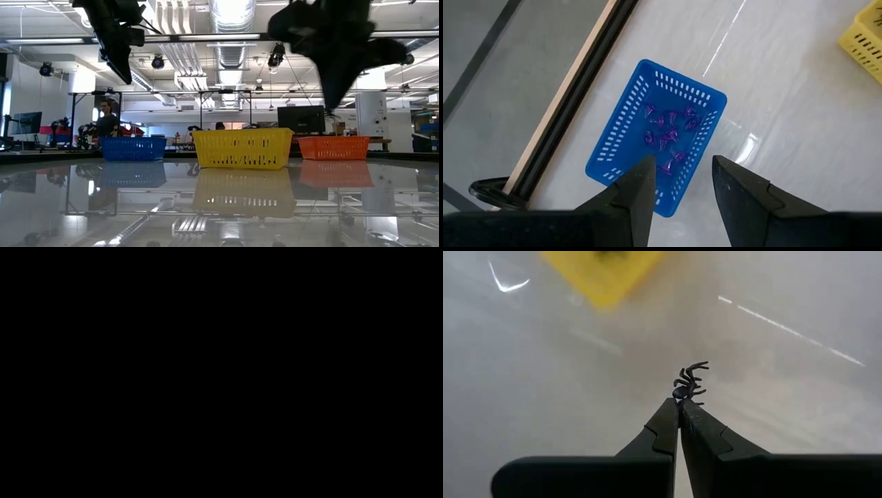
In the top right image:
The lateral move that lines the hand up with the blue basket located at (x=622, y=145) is 6.8cm left.
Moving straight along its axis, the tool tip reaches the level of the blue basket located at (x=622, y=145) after 18.1cm.
